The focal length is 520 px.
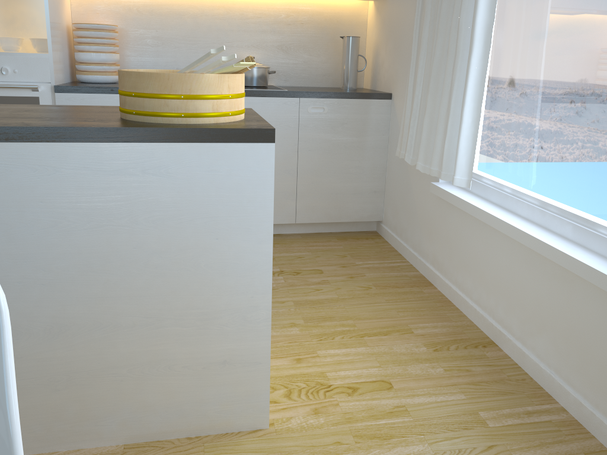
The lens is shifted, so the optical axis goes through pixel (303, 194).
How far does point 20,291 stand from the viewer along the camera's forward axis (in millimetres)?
1395

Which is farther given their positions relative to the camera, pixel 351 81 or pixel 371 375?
pixel 351 81

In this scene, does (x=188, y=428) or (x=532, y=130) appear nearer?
(x=188, y=428)

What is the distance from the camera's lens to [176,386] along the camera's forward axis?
1558 mm

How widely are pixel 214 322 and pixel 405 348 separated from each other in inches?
37.7

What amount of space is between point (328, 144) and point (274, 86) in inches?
22.9

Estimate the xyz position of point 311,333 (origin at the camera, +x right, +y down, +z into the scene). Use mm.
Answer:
(34, 597, 2244)

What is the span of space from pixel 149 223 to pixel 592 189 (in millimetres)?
1463

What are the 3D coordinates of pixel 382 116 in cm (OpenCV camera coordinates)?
(50, -50, 336)

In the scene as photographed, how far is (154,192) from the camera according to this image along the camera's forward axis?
1.40m

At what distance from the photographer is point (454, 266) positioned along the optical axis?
2.57 meters

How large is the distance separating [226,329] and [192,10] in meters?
2.62

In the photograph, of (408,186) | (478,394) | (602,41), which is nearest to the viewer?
(602,41)

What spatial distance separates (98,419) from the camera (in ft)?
5.03

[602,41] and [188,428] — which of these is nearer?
[188,428]

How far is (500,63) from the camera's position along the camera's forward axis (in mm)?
2325

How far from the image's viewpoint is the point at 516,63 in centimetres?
221

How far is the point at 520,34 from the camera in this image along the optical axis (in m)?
2.18

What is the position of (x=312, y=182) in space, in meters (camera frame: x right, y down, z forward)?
(0.06, -0.08, 3.38)

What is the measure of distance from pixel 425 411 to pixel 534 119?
47.2 inches

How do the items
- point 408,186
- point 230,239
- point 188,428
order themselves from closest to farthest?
point 230,239
point 188,428
point 408,186

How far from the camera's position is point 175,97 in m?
1.43

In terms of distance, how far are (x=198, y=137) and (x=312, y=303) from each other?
1.36 meters
